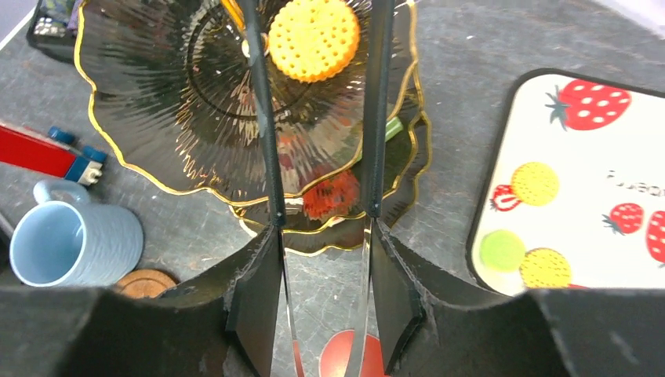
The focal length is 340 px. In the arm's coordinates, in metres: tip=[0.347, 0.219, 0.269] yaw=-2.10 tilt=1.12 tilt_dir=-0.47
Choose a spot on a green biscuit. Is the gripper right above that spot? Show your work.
Green biscuit: at (502, 247)
Where the gripper would land: (354, 253)
Offset right in the image ≈ 0.160 m
Offset up in the image ≈ 0.006 m
Image right, in the arm's axes = (cos(yaw), sin(yaw)) = (cos(-2.10), sin(-2.10)) = (-0.505, -0.863)
Image up, in the arm's axes = (-sin(yaw), cos(yaw)) = (0.863, -0.505)
Move = offset right · image right + offset up · image up = 0.160 · (-0.505, -0.863) + 0.006 · (0.863, -0.505) = (-0.076, -0.141) m
Goal = tip + move = (0.347, 0.219) + (-0.076, -0.141) = (0.271, 0.078) m
Distance to move = √((-0.076)² + (-0.141)²) = 0.160 m
Lined up (within 0.02 m)? 0.160 ≥ 0.02, so no
